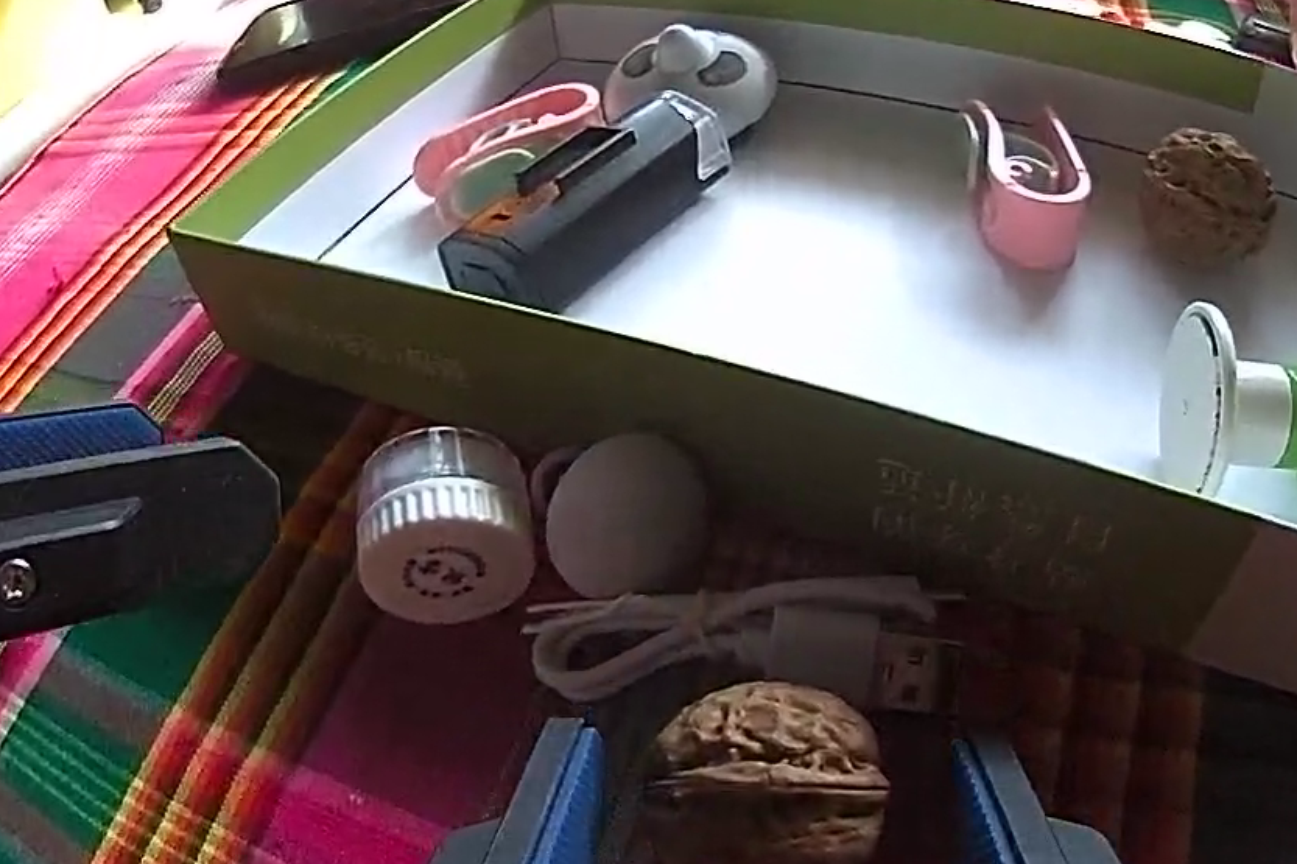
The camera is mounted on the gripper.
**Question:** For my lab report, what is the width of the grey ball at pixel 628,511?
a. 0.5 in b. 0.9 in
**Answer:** b.

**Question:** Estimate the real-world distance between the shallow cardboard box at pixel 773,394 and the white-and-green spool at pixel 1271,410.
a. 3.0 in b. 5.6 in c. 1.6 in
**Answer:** a.

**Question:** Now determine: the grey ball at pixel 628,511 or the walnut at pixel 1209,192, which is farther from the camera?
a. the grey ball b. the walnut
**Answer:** b.

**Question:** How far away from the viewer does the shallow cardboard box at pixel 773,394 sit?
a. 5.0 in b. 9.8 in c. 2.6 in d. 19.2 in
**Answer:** a.

